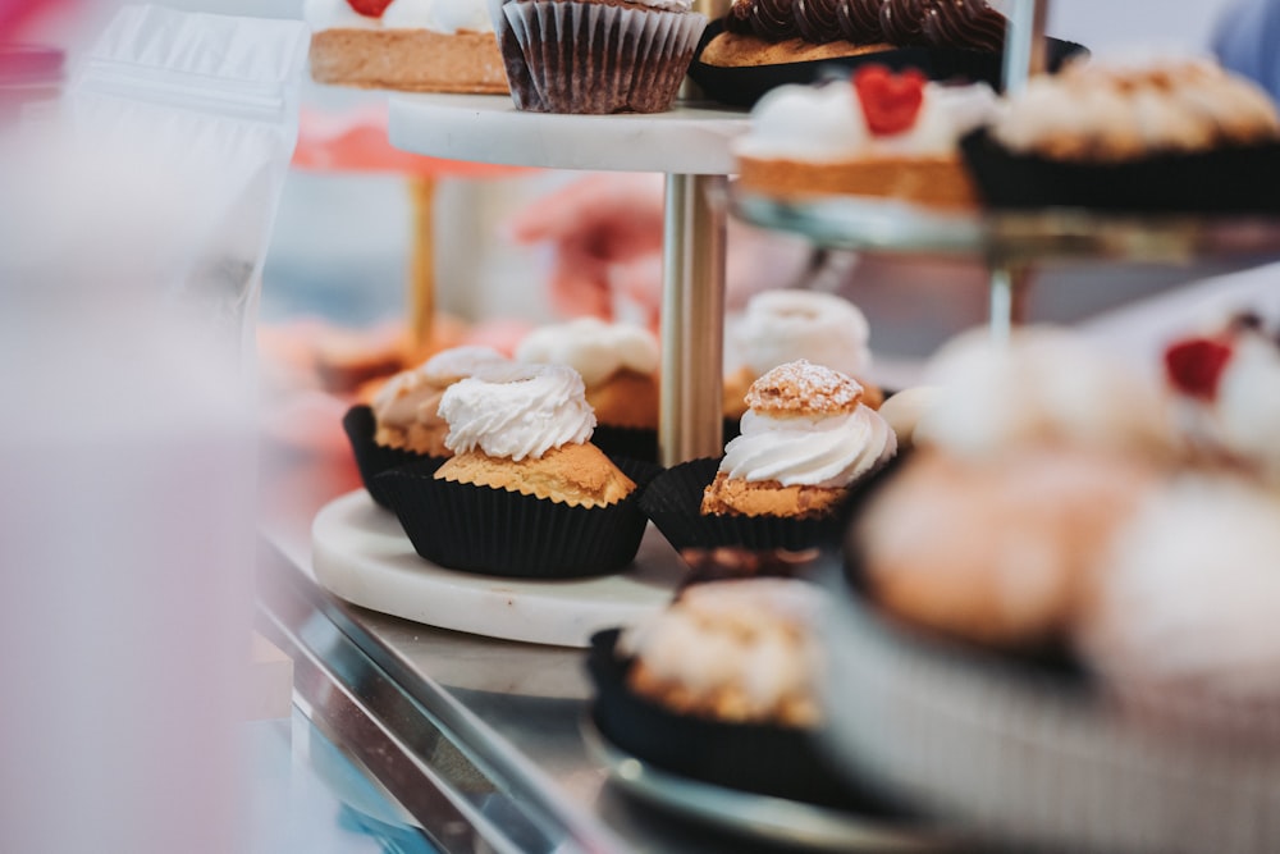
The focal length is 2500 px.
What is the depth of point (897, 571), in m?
0.46
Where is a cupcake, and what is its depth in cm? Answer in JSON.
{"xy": [521, 480], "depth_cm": 67.2}
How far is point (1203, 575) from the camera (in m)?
0.43
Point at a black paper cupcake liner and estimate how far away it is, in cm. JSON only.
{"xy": [896, 60], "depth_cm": 66.4}
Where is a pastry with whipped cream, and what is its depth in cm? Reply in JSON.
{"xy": [996, 538], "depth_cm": 44.9}
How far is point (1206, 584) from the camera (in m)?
0.43
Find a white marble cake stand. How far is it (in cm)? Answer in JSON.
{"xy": [478, 599], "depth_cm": 67.0}
